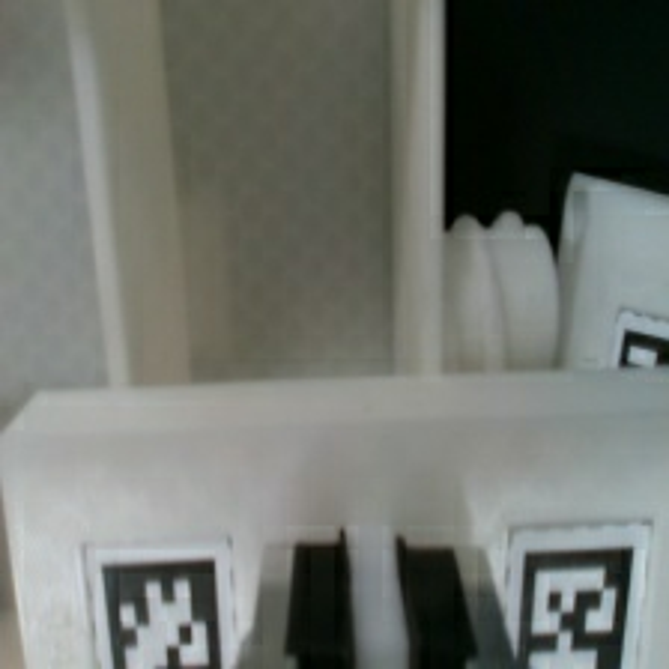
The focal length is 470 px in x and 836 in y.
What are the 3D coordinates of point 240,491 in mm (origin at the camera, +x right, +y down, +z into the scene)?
(-15, 14, 71)

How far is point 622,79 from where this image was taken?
0.419ft

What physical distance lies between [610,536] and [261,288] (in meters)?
0.09

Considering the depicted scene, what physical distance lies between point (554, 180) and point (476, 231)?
4.5 cm

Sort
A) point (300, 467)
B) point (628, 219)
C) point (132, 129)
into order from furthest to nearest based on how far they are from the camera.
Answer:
point (628, 219)
point (132, 129)
point (300, 467)

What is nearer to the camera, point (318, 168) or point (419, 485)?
point (419, 485)

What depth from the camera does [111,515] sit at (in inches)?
2.77

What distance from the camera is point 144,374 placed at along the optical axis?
102mm

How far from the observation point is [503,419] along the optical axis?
0.07m

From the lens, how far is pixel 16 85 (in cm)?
12.2

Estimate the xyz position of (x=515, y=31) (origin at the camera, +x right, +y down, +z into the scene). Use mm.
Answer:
(46, -44, 125)

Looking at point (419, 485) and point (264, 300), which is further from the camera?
point (264, 300)

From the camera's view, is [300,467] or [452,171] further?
[452,171]

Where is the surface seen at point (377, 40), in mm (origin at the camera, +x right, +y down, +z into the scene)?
(10, -42, 123)

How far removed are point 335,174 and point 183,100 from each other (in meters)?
0.04

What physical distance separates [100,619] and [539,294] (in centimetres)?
8.7

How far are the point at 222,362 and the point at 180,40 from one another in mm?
50

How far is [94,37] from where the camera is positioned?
3.35 inches

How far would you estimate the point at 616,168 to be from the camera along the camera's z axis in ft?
0.43

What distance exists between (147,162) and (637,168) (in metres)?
0.13

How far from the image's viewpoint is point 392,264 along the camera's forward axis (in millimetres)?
132

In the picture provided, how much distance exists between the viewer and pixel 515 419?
0.233ft

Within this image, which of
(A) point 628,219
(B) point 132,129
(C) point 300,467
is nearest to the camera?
(C) point 300,467
